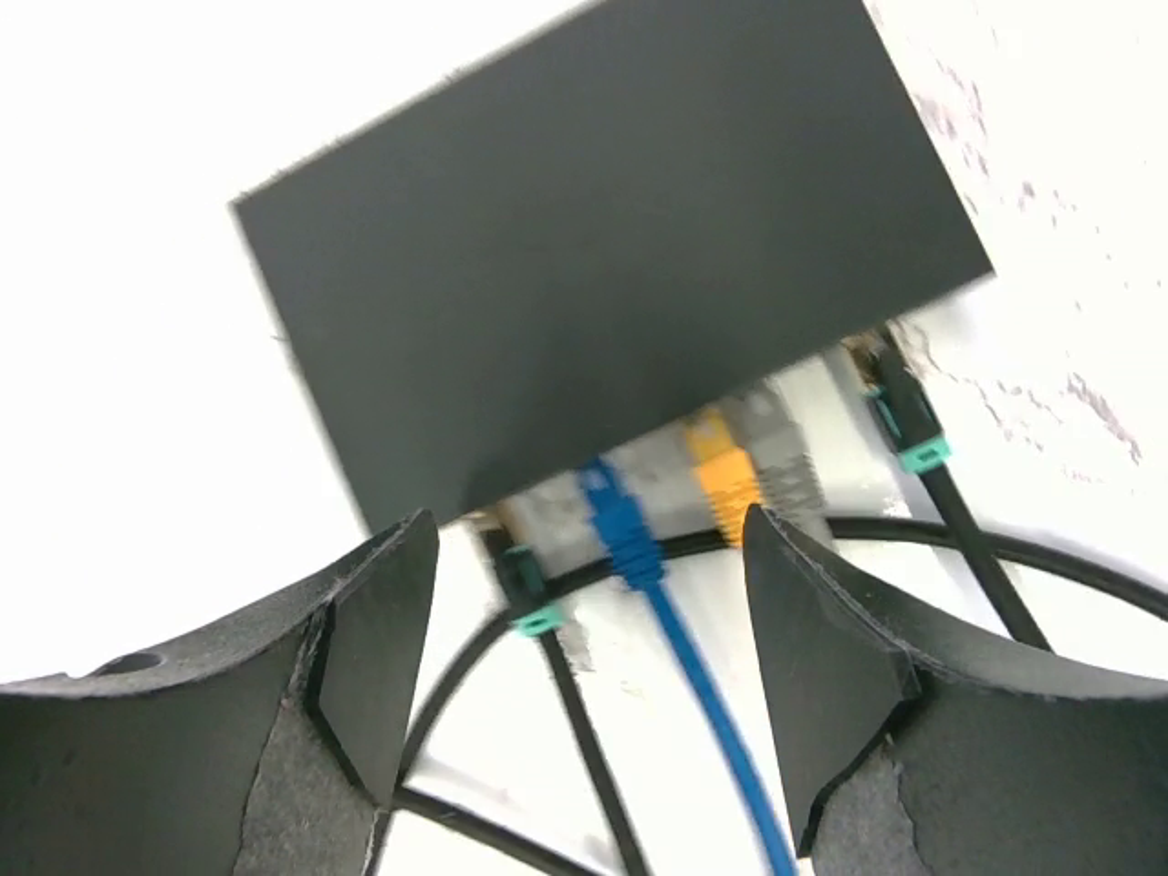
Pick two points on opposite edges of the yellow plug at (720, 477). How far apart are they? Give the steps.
Physical size ≈ 1.3 cm
Edge pixels: (702, 486), (751, 465)
Size in the image = √((751 - 702)² + (486 - 465)²) = 53 px
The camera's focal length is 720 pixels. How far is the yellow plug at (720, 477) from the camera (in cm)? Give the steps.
Distance = focal length · physical size / size in the image = 720 · 1.3 / 53 = 17.7 cm
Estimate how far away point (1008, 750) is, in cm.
5.5
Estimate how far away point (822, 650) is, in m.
0.10
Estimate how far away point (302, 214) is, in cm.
17.9
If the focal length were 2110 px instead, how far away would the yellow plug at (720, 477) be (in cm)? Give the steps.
Distance = focal length · physical size / size in the image = 2110 · 1.3 / 53 = 51.8 cm
